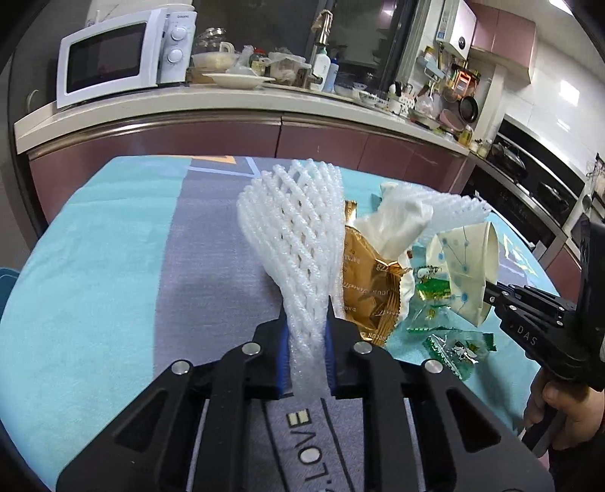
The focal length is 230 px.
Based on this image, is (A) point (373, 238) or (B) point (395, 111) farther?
(B) point (395, 111)

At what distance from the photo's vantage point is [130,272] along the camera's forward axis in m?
0.147

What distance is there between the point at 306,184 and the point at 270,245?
0.040m

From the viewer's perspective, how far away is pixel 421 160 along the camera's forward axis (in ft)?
3.304

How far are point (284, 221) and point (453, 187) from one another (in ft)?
5.663

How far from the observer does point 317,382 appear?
9.7 centimetres

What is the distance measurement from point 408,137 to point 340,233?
3.125ft

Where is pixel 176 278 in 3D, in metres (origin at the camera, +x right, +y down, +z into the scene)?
(-0.098, 0.026, 0.158)

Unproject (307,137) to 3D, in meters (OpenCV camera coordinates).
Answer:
(0.005, -0.301, 0.616)

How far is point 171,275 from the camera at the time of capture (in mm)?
158

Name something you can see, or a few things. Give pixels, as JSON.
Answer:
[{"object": "teal tablecloth", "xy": [95, 273]}, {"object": "white foam fruit net", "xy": [299, 235]}]

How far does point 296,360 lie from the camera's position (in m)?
0.096

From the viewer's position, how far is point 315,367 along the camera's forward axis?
0.317 ft

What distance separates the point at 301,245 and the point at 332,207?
30mm

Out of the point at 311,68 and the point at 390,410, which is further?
the point at 311,68

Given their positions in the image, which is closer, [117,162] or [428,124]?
[117,162]

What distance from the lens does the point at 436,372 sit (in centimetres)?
6.0

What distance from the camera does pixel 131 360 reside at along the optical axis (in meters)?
0.102
